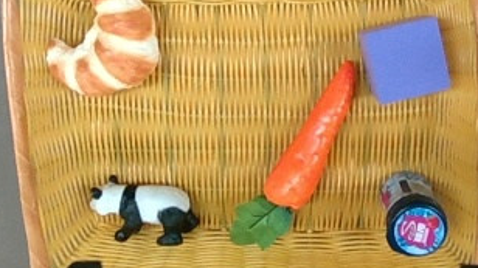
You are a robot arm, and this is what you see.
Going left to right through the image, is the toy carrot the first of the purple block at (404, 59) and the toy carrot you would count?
Yes.
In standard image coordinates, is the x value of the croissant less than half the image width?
Yes.
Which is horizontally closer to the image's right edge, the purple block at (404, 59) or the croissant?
The purple block.
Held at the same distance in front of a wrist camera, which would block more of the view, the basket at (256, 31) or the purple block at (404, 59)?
The basket.
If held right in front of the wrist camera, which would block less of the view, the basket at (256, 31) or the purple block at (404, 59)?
The purple block.
